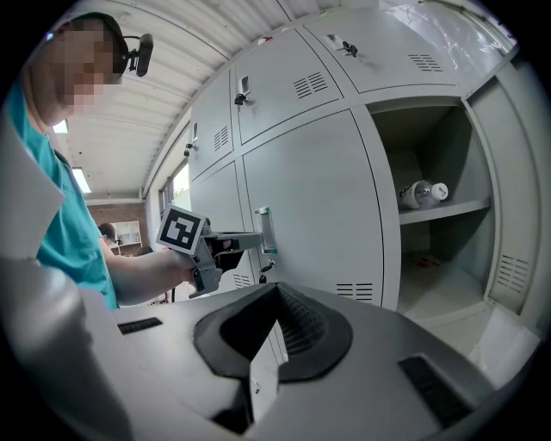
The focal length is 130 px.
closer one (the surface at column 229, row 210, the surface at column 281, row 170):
surface at column 281, row 170
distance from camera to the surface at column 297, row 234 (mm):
252
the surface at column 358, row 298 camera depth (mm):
197
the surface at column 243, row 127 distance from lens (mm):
303
